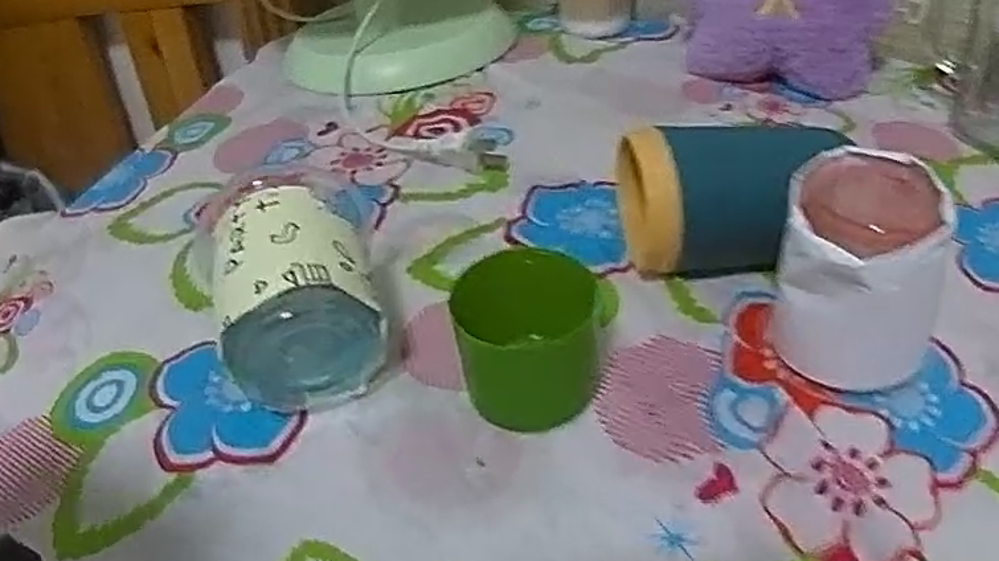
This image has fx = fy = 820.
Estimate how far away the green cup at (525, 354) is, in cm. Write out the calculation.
True size: about 6.7 cm
Edges: (525, 248), (525, 431)
Apparent size = 431 - 248 = 183 px
Depth = focal length * true size / apparent size = 820 * 6.7 / 183 = 30.0 cm
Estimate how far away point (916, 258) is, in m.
0.253
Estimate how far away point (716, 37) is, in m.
0.480
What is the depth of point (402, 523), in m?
0.271
